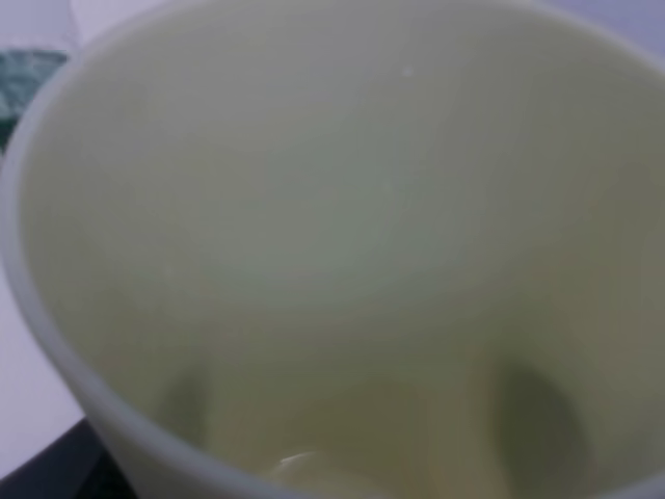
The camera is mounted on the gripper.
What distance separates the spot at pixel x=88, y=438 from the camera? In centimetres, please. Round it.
10 cm or so.
